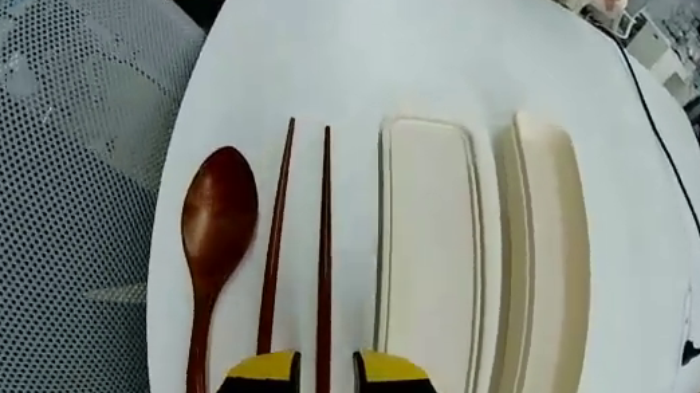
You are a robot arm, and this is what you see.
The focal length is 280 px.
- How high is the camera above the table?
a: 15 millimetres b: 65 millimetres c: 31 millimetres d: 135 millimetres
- d
